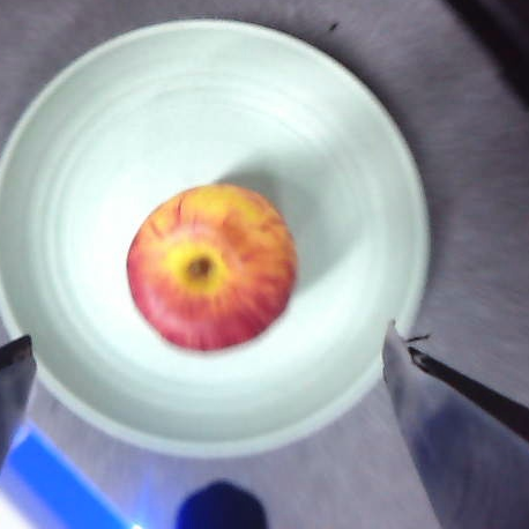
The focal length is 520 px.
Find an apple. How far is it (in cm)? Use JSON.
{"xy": [213, 256], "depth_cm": 19.5}
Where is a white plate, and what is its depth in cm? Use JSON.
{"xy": [172, 107], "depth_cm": 24.7}
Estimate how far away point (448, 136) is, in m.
0.24
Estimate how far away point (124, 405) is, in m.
0.26
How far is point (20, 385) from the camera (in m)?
0.11
